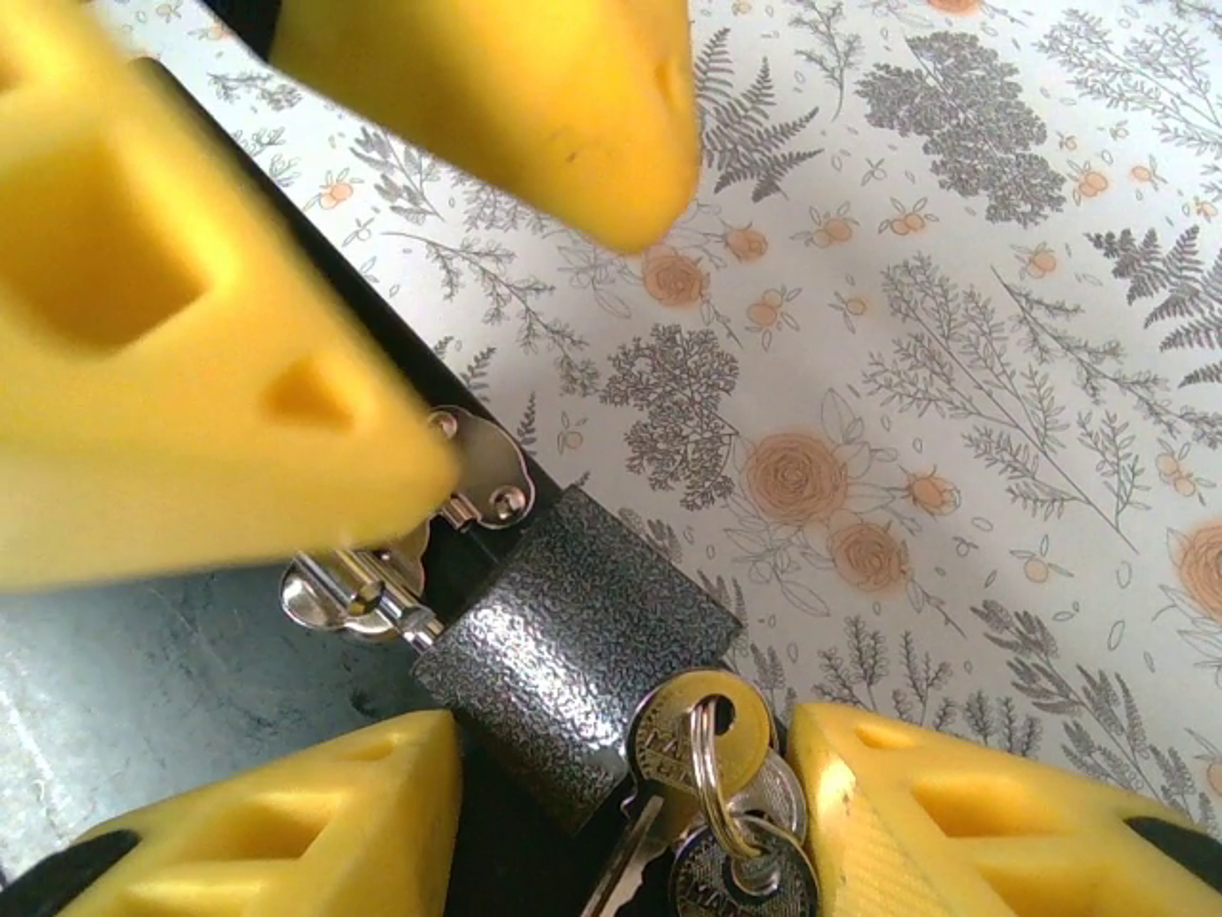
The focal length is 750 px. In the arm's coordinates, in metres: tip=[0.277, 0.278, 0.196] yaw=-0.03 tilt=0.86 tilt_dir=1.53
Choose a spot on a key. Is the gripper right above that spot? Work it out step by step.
Key: pixel (716, 784)
Spot straight below the gripper: (626, 742)
Gap right in the image ≈ 0.010 m
Gap up in the image ≈ -0.005 m
Image right, in the arm's axes = (cos(yaw), sin(yaw)) = (cos(-0.03), sin(-0.03)) = (1.000, -0.030)
Image up, in the arm's axes = (-sin(yaw), cos(yaw)) = (0.030, 1.000)
Move = gap right * image right + gap up * image up = 0.010 * (1.000, -0.030) + (-0.005) * (0.030, 1.000) = (0.010, -0.005) m
Goal = tip + move = (0.277, 0.278) + (0.010, -0.005) = (0.287, 0.273) m
Distance to move = sqrt(0.010^2 + (-0.005)^2) = 0.011 m
Lined up (within 0.02 m)? 0.011 < 0.02, so yes
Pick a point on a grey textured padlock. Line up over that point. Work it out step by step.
Grey textured padlock: pixel (575, 652)
Spot straight below the gripper: (626, 742)
Gap right in the image ≈ -0.006 m
Gap up in the image ≈ 0.010 m
Image right, in the arm's axes = (cos(yaw), sin(yaw)) = (cos(-0.03), sin(-0.03)) = (1.000, -0.030)
Image up, in the arm's axes = (-sin(yaw), cos(yaw)) = (0.030, 1.000)
Move = gap right * image right + gap up * image up = -0.006 * (1.000, -0.030) + 0.010 * (0.030, 1.000) = (-0.006, 0.010) m
Goal = tip + move = (0.277, 0.278) + (-0.006, 0.010) = (0.271, 0.288) m
Distance to move = sqrt((-0.006)^2 + 0.010^2) = 0.012 m
Already lined up (within 0.02 m)? 0.012 < 0.02, so yes
